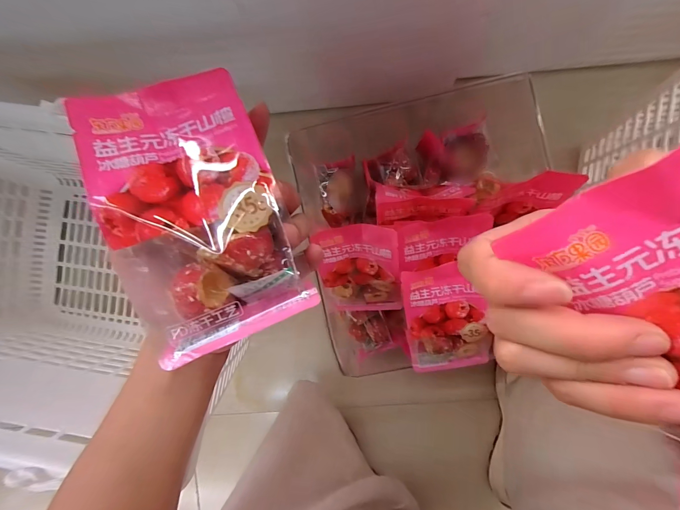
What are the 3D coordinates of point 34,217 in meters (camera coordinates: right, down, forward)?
(-0.469, -0.058, 0.482)

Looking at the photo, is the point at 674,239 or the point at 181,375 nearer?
the point at 674,239

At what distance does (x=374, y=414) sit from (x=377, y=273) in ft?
0.935

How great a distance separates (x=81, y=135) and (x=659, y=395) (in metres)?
0.249

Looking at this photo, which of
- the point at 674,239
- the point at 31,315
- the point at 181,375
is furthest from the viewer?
the point at 31,315

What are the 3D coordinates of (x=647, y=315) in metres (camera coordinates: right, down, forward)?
(0.103, 0.020, 0.105)

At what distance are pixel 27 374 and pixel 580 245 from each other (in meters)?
0.668

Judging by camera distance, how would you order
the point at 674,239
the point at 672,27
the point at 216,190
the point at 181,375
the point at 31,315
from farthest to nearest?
the point at 31,315
the point at 672,27
the point at 181,375
the point at 216,190
the point at 674,239

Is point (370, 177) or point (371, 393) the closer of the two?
point (370, 177)

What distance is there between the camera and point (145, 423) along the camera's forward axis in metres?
0.207

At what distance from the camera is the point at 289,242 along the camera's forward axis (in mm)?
157

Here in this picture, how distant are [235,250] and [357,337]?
289 mm

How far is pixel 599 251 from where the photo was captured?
10.1 cm

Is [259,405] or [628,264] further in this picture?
[259,405]

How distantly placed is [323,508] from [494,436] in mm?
361

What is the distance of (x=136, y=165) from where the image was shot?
14.8 centimetres

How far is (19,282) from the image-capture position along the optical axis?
18.61 inches

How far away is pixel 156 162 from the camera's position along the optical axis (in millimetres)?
152

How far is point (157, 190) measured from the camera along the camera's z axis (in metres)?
0.146

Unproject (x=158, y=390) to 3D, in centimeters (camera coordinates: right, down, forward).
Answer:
(-11.7, 8.7, 20.3)

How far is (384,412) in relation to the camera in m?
0.475

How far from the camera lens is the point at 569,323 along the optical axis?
0.360 feet

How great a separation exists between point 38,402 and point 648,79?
1.011 metres
